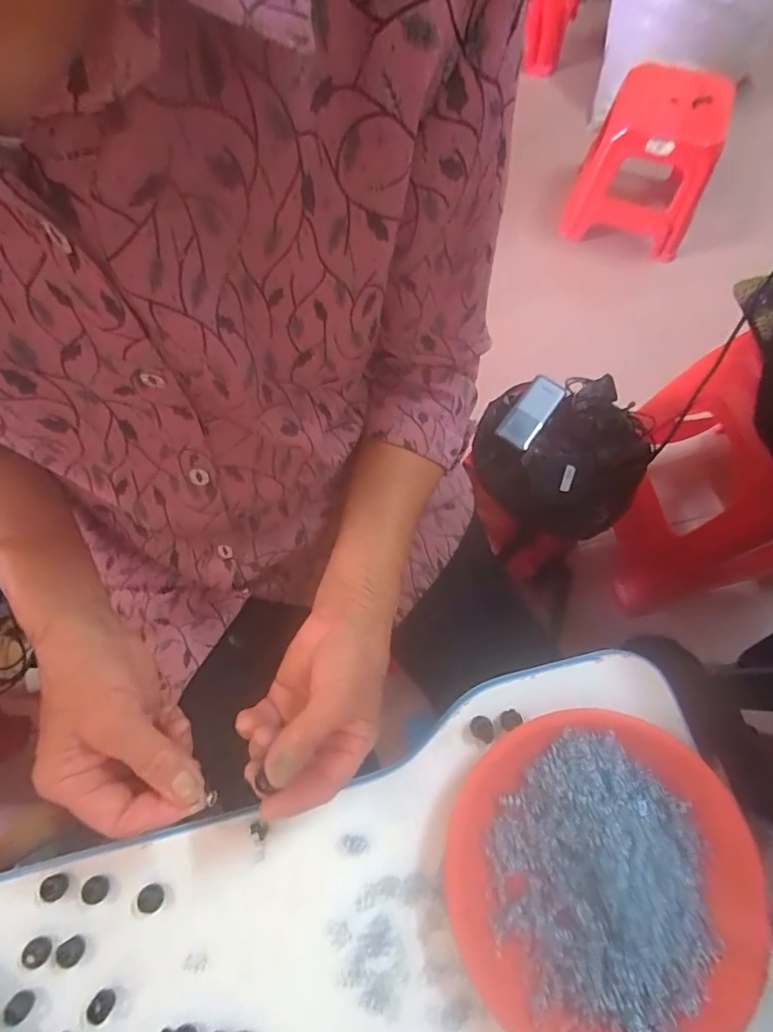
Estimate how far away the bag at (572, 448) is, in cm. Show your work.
Edge pixels: (470, 457), (652, 457)
Actual span ≈ 27.6 cm
Apparent span = 652 - 470 = 182 px
Focal length ≈ 510 px
Distance from the camera = focal length × actual span / apparent span = 510 × 27.6 / 182 = 77.3 cm
